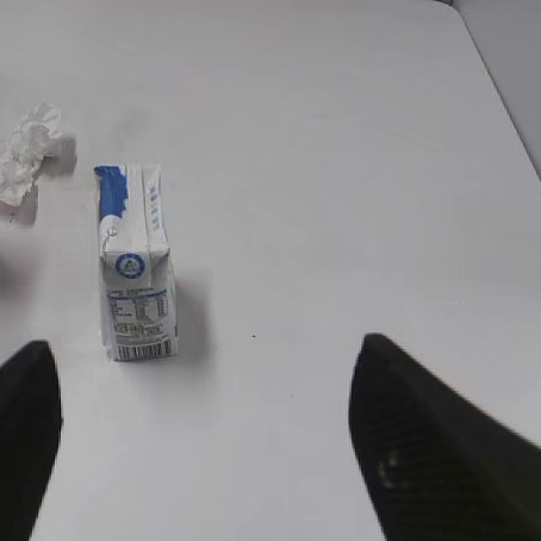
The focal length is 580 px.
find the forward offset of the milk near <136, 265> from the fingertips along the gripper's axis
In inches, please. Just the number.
6.2
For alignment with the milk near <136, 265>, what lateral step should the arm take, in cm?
3.3 left
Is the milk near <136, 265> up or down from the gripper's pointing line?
down
